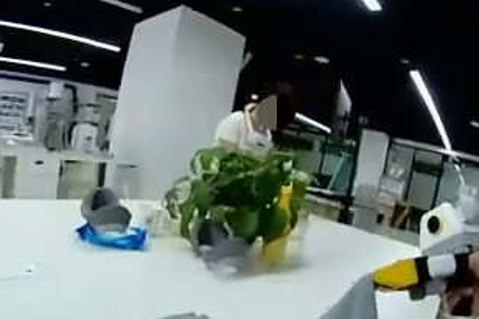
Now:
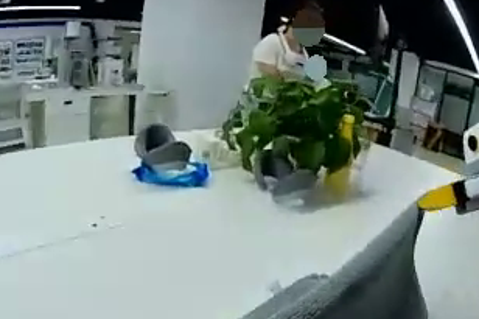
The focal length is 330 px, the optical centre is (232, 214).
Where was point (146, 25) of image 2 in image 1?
[123, 94]
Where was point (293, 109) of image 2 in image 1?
[230, 179]
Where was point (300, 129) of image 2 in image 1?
[237, 199]
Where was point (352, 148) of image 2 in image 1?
[289, 219]
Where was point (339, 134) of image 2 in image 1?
[277, 205]
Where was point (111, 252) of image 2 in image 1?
[38, 295]
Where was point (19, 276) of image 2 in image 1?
out of view
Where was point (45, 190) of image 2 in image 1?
out of view
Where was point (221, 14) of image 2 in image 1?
[194, 90]
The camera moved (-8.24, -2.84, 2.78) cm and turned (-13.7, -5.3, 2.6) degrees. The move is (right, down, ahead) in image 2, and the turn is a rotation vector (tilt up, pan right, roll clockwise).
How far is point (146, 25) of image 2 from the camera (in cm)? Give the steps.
Match in image 1: (123, 94)
Lens distortion: too large to triangulate
Estimated depth: about 342.2 cm
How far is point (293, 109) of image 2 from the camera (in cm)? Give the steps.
Match in image 1: (230, 179)
Lens distortion: too large to triangulate
Estimated depth: about 73.8 cm
